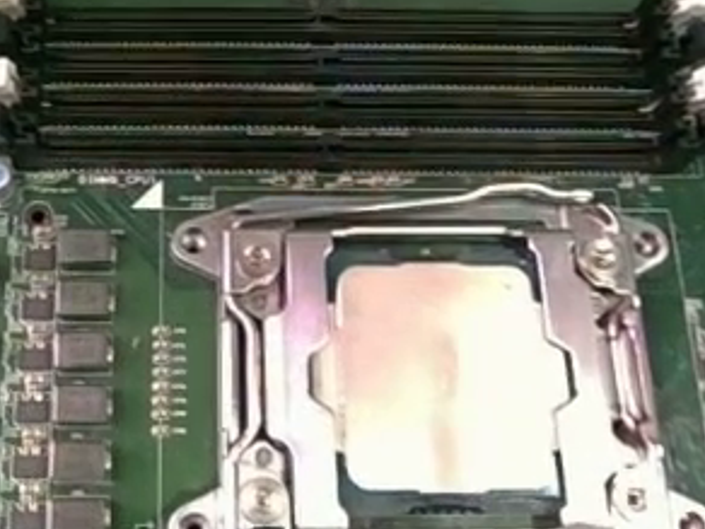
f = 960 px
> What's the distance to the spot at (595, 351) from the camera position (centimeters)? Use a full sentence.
The camera sees the spot at (595, 351) at a depth of 19.7 cm.
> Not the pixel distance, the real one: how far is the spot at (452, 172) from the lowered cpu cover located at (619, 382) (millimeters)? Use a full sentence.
The spot at (452, 172) and the lowered cpu cover located at (619, 382) sit about 52 mm from each other.
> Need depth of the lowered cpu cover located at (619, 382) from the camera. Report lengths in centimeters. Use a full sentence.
The z-distance from the camera to the lowered cpu cover located at (619, 382) is 19.7 cm.
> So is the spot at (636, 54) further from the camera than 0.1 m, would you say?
Yes.
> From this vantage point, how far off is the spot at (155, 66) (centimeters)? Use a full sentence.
Measured from the camera, the spot at (155, 66) is 19.9 cm away.
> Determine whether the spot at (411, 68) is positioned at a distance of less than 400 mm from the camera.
Yes.
